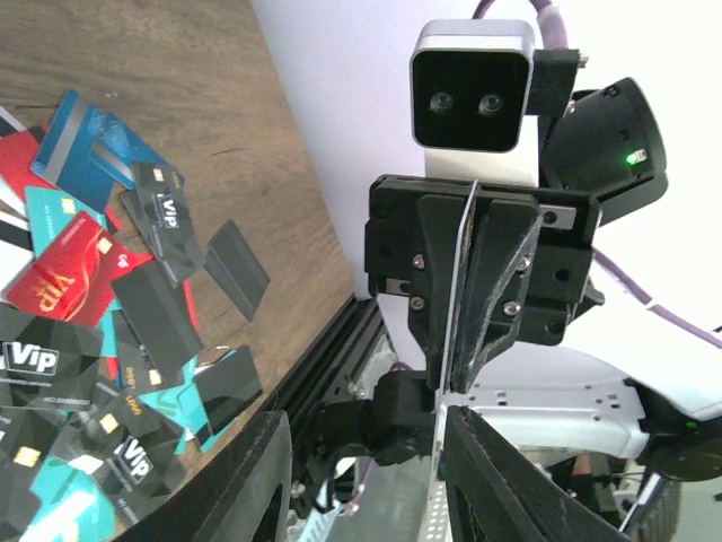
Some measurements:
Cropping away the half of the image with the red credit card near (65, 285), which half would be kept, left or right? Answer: right
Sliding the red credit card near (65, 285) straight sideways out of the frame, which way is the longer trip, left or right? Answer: right
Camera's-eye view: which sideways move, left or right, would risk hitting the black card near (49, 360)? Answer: left
